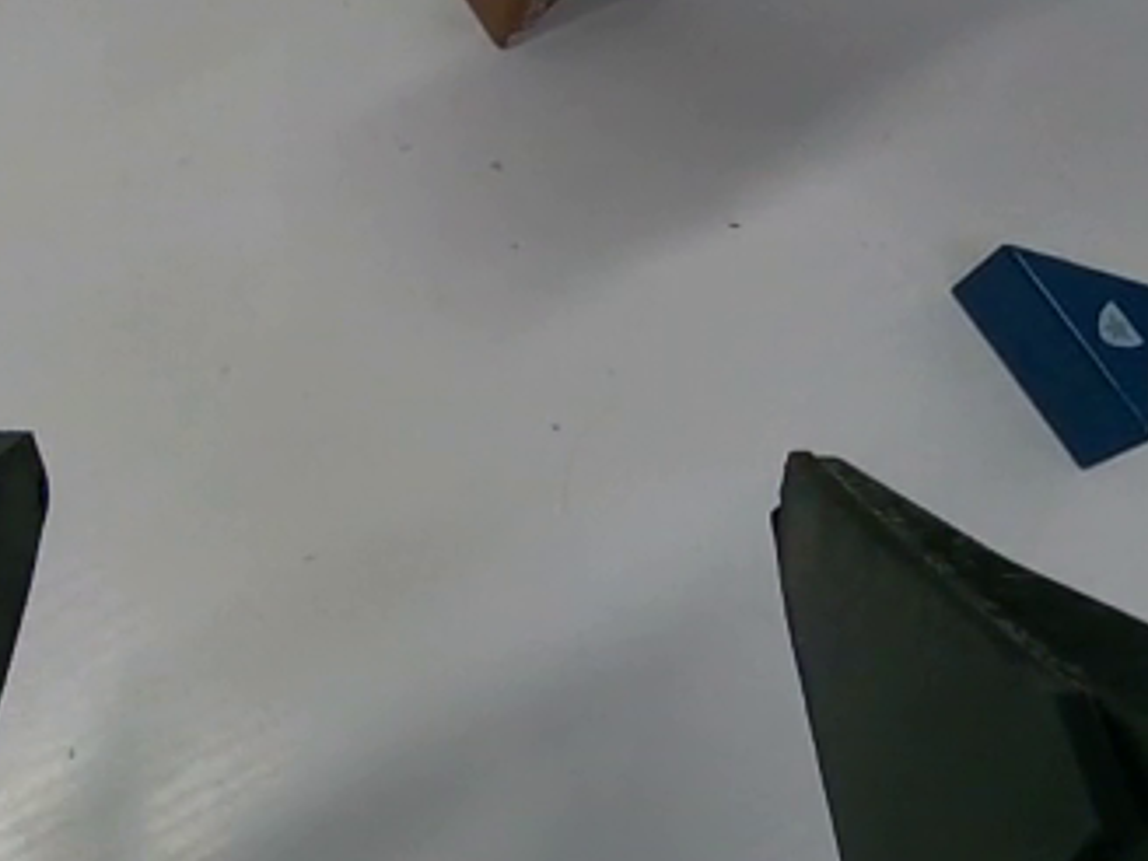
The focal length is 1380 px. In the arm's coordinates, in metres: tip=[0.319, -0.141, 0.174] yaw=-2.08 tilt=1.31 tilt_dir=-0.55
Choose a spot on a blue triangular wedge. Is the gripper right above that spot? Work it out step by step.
Blue triangular wedge: at (1065, 348)
Spot straight below the gripper: (306, 708)
Error right in the image ≈ 0.178 m
Error up in the image ≈ 0.088 m
Image right, in the arm's axes = (cos(yaw), sin(yaw)) = (cos(-2.08), sin(-2.08)) = (-0.487, -0.873)
Image up, in the arm's axes = (-sin(yaw), cos(yaw)) = (0.873, -0.487)
Move = error right × image right + error up × image up = 0.178 × (-0.487, -0.873) + 0.088 × (0.873, -0.487) = (-0.010, -0.198) m
Target = tip + move = (0.319, -0.141) + (-0.010, -0.198) = (0.309, -0.339) m
Length of the move = √((-0.010)² + (-0.198)²) = 0.198 m
Lined up (within 0.02 m)? 0.198 ≥ 0.02, so no
